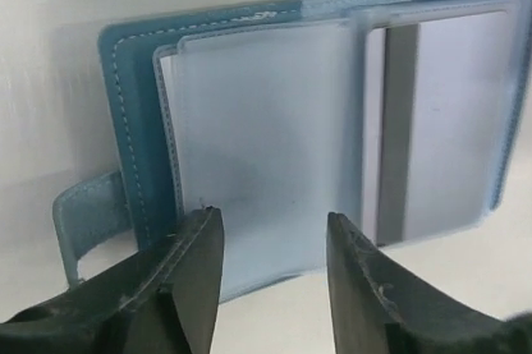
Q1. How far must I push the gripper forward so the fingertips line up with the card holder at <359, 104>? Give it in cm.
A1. approximately 3.6 cm

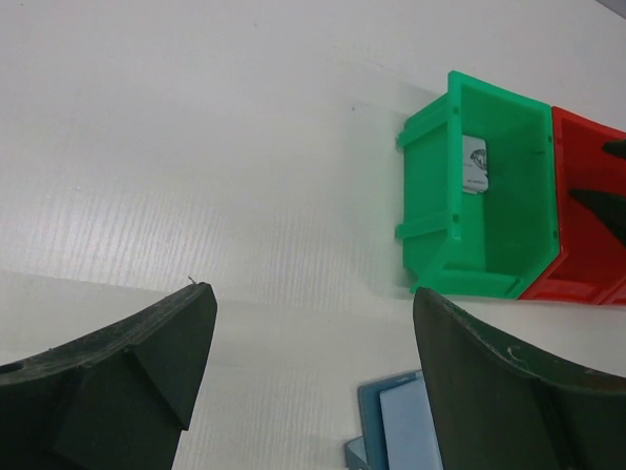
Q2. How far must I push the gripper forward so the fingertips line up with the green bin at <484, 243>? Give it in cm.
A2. approximately 18.8 cm

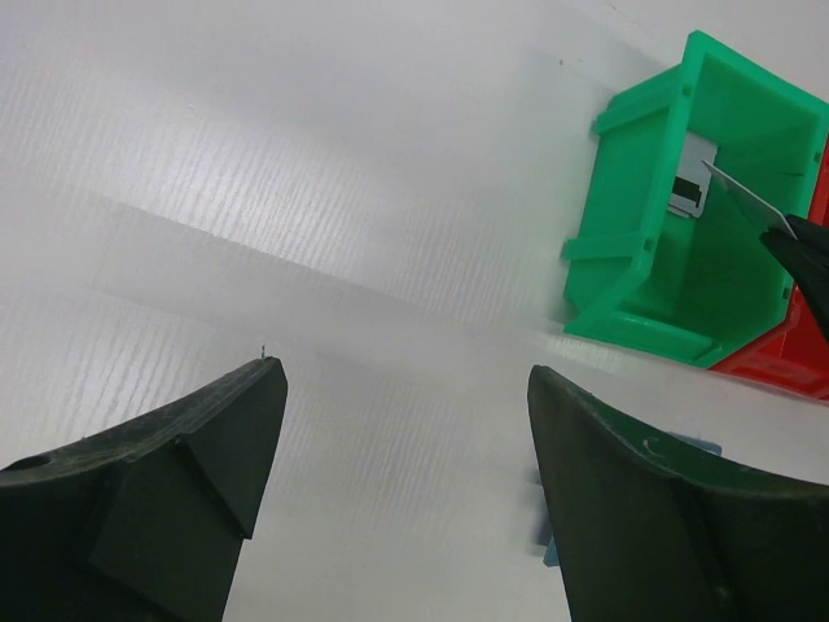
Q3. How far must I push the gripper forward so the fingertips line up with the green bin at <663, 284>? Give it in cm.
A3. approximately 17.6 cm

